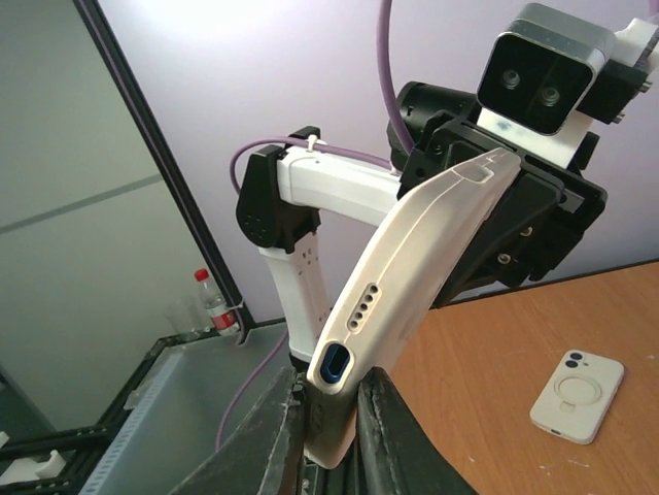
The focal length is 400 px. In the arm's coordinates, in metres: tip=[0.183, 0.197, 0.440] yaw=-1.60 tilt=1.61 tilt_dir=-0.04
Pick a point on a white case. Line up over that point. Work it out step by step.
White case: at (415, 248)
Spot straight below the gripper: (335, 383)
Gap right in the image ≈ 0.027 m
Gap up in the image ≈ 0.010 m
Image right, in the arm's axes = (cos(yaw), sin(yaw)) = (cos(-1.60), sin(-1.60)) = (-0.029, -1.000)
Image up, in the arm's axes = (-sin(yaw), cos(yaw)) = (1.000, -0.029)
Move = gap right × image right + gap up × image up = 0.027 × (-0.029, -1.000) + 0.010 × (1.000, -0.029) = (0.009, -0.027) m
Goal = tip + move = (0.183, 0.197) + (0.009, -0.027) = (0.192, 0.170) m
Distance to move = √(0.009² + (-0.027)²) = 0.028 m
Lined up already (within 0.02 m)? 0.028 ≥ 0.02, so no
